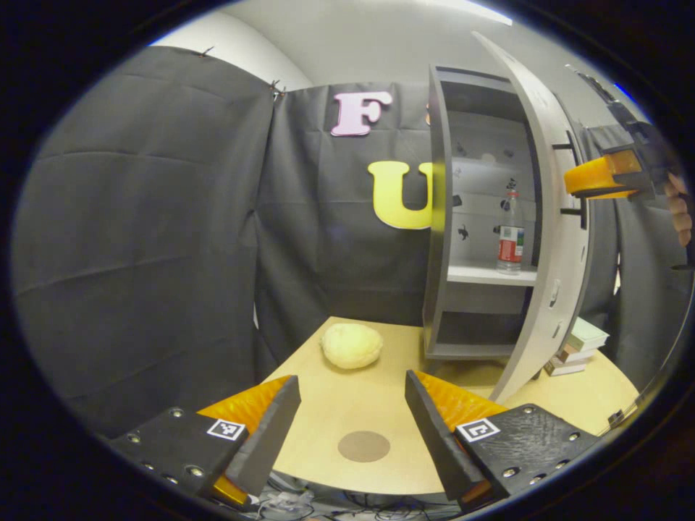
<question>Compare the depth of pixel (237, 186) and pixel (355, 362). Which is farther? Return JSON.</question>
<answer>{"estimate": "pixel (237, 186)"}</answer>
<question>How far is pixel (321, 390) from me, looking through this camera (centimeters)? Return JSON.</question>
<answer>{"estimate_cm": 55.1}</answer>
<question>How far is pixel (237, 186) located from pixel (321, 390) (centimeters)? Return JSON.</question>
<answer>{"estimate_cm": 96.1}</answer>
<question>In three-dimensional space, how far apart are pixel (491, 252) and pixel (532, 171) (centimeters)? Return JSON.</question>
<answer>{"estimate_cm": 35.9}</answer>
